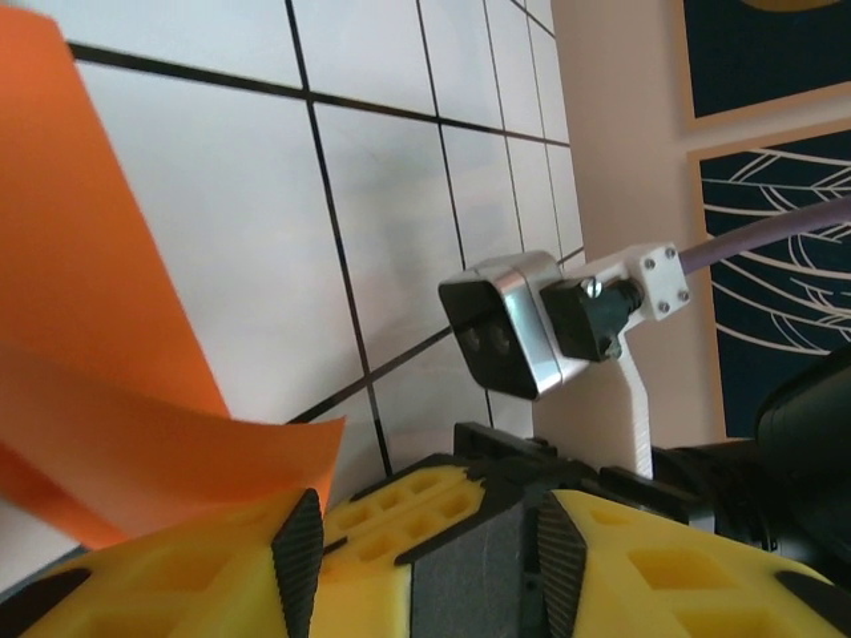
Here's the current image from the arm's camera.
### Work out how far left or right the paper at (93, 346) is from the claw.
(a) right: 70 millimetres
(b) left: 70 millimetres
(b) left: 70 millimetres

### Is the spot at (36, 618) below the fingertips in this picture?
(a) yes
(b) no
(a) yes

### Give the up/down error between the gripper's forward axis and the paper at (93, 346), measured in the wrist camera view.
up: 19 millimetres

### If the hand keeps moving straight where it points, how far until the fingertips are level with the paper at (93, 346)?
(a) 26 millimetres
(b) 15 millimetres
(a) 26 millimetres

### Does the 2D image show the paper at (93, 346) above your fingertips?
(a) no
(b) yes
(b) yes

